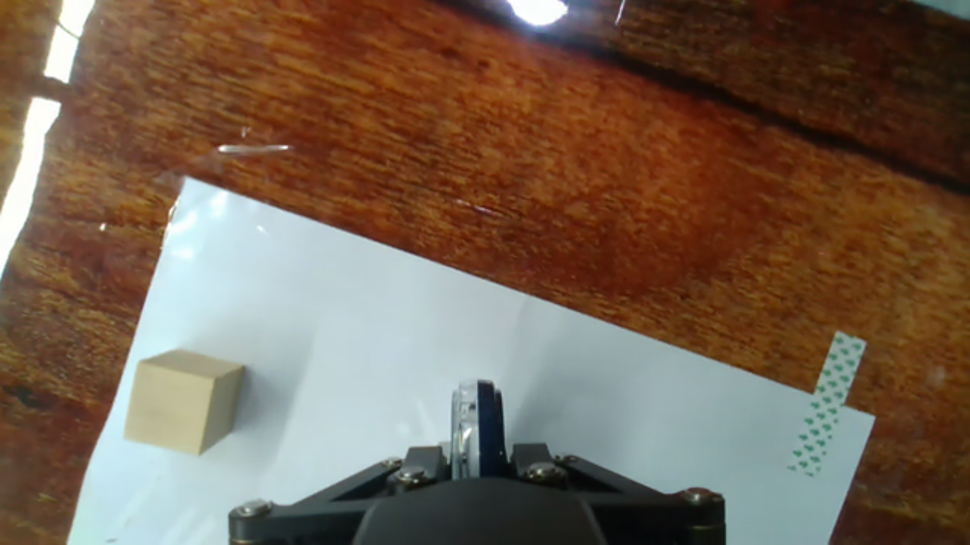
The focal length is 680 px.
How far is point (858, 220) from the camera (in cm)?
27.8
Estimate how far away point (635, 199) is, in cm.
28.0
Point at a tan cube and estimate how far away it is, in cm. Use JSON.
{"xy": [187, 383], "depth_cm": 25.6}
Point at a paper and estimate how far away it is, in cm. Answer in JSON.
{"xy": [358, 326], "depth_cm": 28.4}
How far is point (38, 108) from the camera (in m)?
0.28
